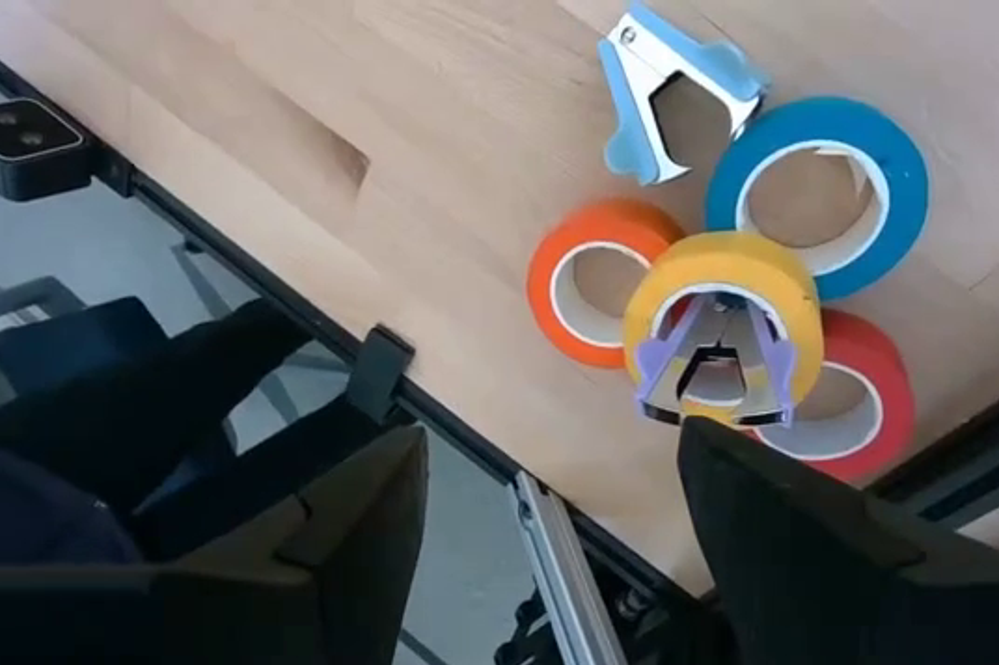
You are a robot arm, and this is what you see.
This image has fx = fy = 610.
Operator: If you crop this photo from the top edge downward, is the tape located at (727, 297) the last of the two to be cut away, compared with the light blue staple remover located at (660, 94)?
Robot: yes
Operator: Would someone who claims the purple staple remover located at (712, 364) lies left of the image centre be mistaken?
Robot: yes
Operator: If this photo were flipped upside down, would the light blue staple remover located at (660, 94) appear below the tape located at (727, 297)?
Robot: yes
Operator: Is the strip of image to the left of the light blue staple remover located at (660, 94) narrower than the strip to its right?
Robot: no
